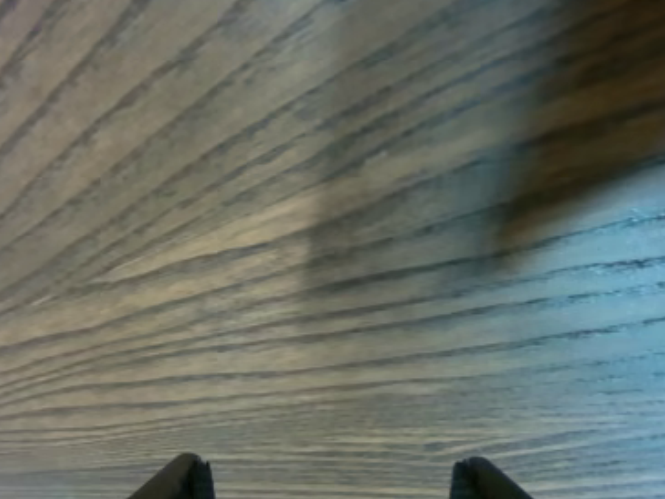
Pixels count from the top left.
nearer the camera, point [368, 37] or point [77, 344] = point [368, 37]
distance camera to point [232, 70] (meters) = 0.10
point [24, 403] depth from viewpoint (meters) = 0.22
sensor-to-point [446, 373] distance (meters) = 0.13
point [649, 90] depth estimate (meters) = 0.08
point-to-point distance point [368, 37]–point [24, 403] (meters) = 0.20
